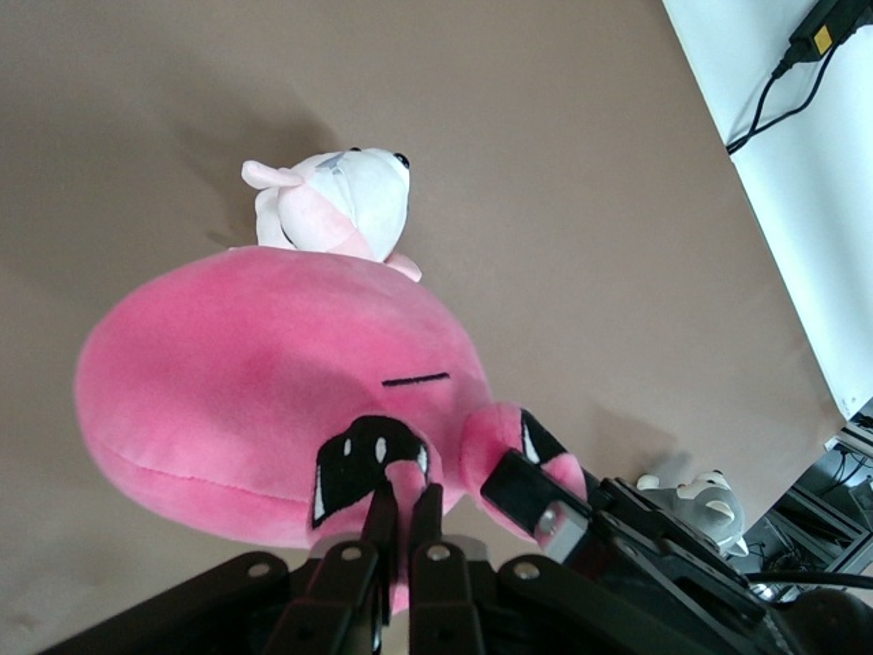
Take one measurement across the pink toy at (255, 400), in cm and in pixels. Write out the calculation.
Real size: about 15.5 cm
Endpoints: (83, 432), (476, 360)
Size in pixels = sqrt((476 - 83)^2 + (432 - 360)^2) = 400 px
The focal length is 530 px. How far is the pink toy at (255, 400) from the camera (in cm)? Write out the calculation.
Depth = focal length * real size / size in pixels = 530 * 15.5 / 400 = 20.5 cm
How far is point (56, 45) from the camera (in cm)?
42.6
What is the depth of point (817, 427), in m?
1.087
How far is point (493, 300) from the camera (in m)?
0.669
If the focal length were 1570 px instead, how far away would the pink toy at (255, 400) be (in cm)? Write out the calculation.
Depth = focal length * real size / size in pixels = 1570 * 15.5 / 400 = 60.8 cm
